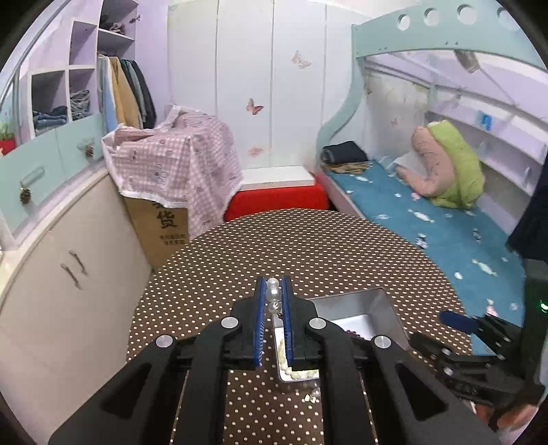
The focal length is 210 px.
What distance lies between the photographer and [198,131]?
87.6 centimetres

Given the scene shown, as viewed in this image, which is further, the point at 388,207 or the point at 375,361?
the point at 388,207

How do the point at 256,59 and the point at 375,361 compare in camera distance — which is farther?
the point at 256,59

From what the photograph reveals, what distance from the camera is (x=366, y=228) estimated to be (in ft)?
1.495

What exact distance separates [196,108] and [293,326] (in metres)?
1.638

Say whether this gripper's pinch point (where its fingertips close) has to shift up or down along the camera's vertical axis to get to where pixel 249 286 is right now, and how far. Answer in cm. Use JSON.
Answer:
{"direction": "down", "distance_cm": 5.8}

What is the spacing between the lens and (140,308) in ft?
0.933

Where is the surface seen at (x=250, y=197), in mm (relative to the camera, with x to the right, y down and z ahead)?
(-162, -217, 1414)

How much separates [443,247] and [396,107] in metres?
1.369

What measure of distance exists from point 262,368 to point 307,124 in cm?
165.8

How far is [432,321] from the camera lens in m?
0.249

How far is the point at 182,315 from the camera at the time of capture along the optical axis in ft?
0.933

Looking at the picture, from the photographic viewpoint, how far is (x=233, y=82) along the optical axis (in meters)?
1.244

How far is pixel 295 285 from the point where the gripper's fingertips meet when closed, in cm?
21.8

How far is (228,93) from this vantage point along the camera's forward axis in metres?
1.289

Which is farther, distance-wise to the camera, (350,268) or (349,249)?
(349,249)

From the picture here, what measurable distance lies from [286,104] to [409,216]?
45.63 inches

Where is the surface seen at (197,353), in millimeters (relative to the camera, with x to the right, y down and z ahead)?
(-27, 43, 61)

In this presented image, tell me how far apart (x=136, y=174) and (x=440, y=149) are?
6.007ft

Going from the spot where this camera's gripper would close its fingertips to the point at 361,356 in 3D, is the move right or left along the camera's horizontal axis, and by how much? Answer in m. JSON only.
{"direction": "right", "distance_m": 0.034}

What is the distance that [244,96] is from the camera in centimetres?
132.5

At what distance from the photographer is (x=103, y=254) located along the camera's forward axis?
70.0 centimetres

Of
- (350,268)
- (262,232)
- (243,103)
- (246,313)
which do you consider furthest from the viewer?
(243,103)

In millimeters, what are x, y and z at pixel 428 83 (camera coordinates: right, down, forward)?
(1480, -1398, 1244)

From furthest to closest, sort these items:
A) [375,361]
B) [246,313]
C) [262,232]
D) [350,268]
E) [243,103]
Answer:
[243,103] > [262,232] > [350,268] > [246,313] > [375,361]

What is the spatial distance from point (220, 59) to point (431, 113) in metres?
1.907

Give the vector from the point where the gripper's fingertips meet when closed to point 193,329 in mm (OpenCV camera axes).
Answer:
(-117, 110, 135)
